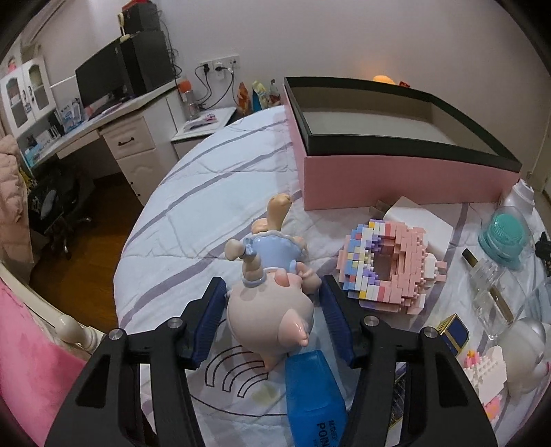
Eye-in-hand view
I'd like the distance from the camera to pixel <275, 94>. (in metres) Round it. about 1.01 metres
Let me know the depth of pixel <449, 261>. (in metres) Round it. about 0.15 metres
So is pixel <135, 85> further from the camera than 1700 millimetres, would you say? no
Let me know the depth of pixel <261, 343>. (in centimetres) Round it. about 9 centimetres
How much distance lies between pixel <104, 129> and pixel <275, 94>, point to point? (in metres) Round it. about 0.95 metres
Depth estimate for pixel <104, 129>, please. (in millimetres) about 765 millimetres
